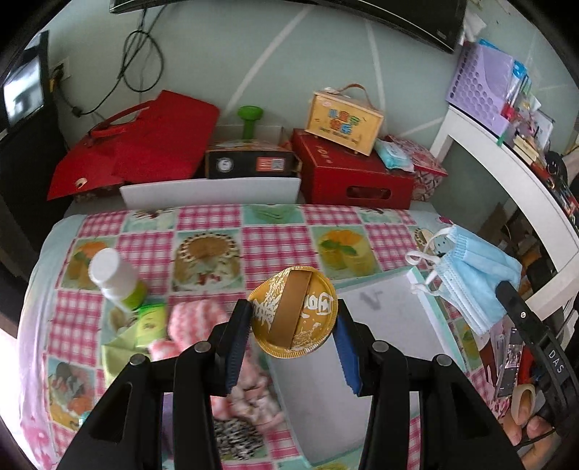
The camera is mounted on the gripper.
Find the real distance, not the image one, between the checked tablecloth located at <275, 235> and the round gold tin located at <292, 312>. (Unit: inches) 11.4 inches
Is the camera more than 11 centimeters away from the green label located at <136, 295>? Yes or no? yes
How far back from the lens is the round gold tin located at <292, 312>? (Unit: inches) 4.4 inches
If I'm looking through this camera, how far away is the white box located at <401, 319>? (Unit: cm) 32.3 centimeters
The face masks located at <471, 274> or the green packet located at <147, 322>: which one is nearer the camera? the face masks
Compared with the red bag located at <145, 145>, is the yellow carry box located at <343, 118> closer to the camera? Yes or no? no
